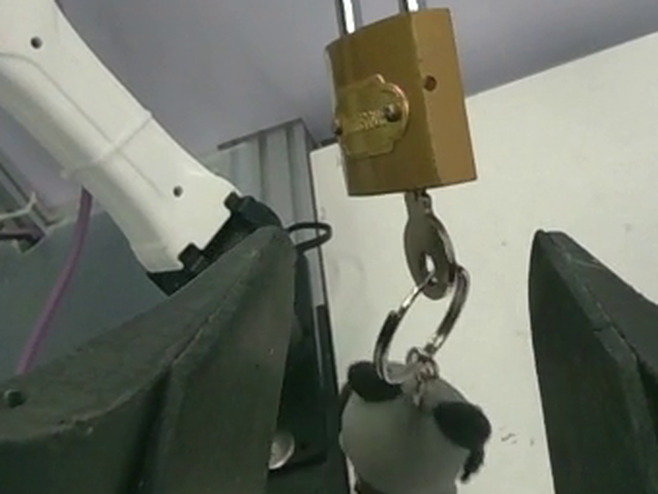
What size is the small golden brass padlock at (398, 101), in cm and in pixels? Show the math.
Physical span: about 2.6 cm
Endpoints: (386, 19), (411, 189)
Apparent span = sqrt((411 - 386)^2 + (189 - 19)^2) = 172 px
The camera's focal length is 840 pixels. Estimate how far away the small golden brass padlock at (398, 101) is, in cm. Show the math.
Depth = focal length * physical span / apparent span = 840 * 2.6 / 172 = 12.7 cm
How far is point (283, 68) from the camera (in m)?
0.83
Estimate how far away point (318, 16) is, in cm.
79.8
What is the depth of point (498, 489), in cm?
52.2
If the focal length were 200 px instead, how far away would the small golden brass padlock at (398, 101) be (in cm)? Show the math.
Depth = focal length * physical span / apparent span = 200 * 2.6 / 172 = 3.0 cm
